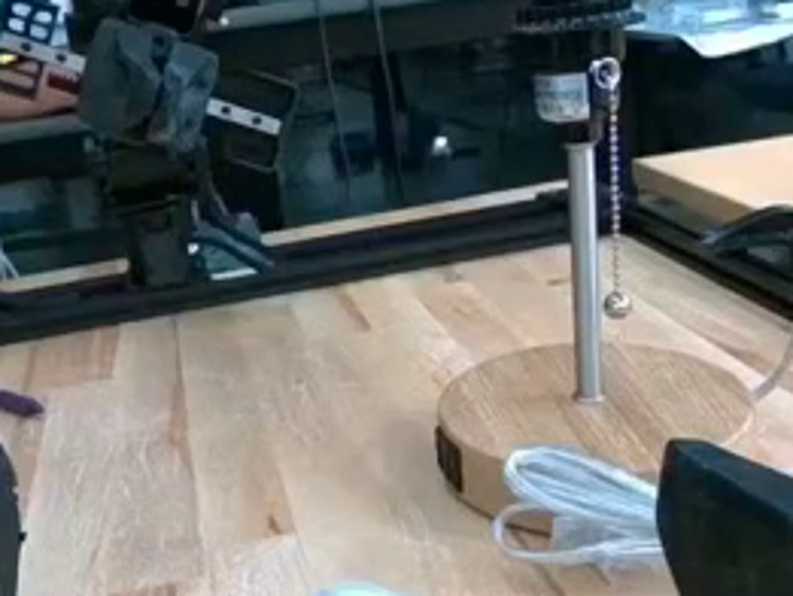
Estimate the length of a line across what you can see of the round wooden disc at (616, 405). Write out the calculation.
True size ≈ 14.1 cm
Edge pixels: (437, 449), (733, 378)
Apparent size = √((733 − 437)² + (449 − 378)²) = 304 px
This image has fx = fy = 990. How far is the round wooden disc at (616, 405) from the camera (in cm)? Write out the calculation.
Distance from the camera = focal length × true size ÷ apparent size = 990 × 14.1 ÷ 304 = 45.9 cm
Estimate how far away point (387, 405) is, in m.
0.56
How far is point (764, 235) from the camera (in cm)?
65.2
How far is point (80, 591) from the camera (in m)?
0.43
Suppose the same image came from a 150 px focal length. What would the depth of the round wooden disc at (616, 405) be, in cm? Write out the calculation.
Distance from the camera = focal length × true size ÷ apparent size = 150 × 14.1 ÷ 304 = 7.0 cm
